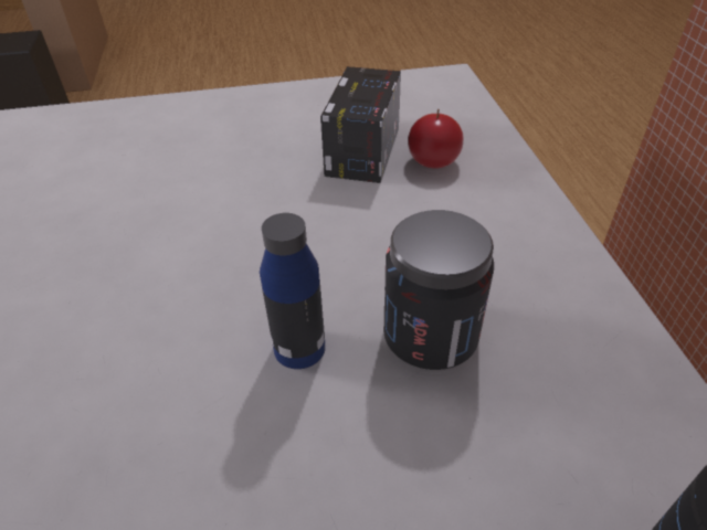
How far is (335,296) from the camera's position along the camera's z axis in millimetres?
523

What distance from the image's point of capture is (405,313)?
42.2 centimetres

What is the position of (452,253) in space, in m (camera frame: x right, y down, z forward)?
(0.069, -0.008, 0.403)

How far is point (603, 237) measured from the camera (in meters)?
1.688

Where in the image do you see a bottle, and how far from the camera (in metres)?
[292, 292], 0.403 metres

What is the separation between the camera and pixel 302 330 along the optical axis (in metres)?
0.433

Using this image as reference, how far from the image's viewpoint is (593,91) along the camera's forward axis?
2336mm

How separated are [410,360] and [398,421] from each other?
50mm

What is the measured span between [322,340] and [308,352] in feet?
0.049

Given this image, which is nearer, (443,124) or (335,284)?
(335,284)

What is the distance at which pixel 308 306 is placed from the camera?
1.377ft

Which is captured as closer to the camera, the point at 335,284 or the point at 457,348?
the point at 457,348

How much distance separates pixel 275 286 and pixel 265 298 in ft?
0.077

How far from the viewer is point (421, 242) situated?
1.353 feet

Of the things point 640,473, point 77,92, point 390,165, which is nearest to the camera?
point 640,473

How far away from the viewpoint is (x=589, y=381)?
452 millimetres

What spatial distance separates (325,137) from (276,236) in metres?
0.268

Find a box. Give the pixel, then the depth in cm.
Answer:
[360,124], 60.0 cm

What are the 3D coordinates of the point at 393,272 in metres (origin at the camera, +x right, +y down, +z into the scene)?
(0.029, 0.005, 0.416)

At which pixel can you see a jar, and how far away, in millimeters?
(436, 288), 396 millimeters
